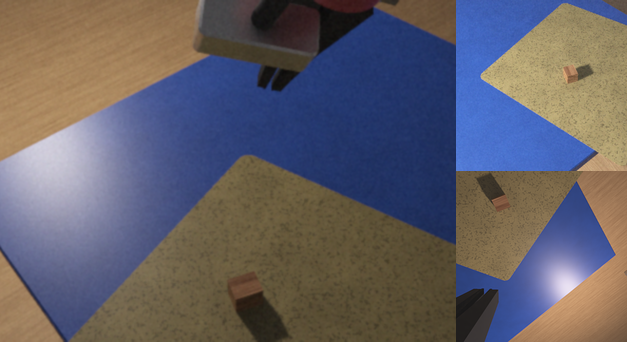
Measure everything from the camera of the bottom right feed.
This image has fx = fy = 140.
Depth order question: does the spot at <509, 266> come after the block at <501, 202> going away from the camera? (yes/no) Yes
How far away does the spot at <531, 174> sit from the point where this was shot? 32.1cm
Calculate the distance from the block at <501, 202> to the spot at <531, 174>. 9.8cm
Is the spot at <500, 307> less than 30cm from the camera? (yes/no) No
